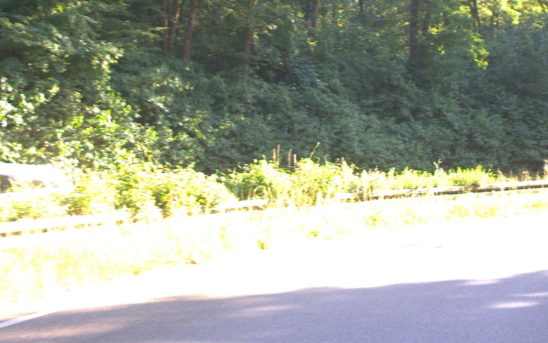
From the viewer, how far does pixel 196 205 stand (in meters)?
18.1

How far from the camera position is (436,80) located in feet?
173

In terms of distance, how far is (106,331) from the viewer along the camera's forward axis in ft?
33.9

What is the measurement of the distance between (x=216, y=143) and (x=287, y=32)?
8.27 m

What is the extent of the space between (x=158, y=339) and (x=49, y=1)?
84.8ft

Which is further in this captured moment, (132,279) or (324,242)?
(324,242)

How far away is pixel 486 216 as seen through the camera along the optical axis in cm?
2769

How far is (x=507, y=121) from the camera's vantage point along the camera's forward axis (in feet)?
164

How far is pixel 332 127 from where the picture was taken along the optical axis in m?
42.4

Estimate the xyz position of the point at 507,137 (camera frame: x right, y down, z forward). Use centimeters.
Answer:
(981, -141, 5019)

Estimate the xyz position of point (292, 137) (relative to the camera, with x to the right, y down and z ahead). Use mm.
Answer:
(660, -1213, 42535)

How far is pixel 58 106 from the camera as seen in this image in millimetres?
32975

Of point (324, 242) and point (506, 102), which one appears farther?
point (506, 102)

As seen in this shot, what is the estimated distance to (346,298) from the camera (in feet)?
43.9

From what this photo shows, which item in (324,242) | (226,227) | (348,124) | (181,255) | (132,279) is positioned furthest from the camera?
(348,124)

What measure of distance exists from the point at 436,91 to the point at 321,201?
94.4 ft

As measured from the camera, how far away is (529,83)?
53.2 meters

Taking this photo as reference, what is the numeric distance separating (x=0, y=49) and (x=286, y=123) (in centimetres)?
1342

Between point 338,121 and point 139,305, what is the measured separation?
108 feet

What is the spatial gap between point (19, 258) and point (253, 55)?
31.6 meters

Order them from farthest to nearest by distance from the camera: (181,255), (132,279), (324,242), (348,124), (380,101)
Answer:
(380,101) → (348,124) → (324,242) → (181,255) → (132,279)

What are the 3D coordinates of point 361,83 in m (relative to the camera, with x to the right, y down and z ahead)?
(3.53, -3.53, 48.55)

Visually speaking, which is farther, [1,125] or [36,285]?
[1,125]
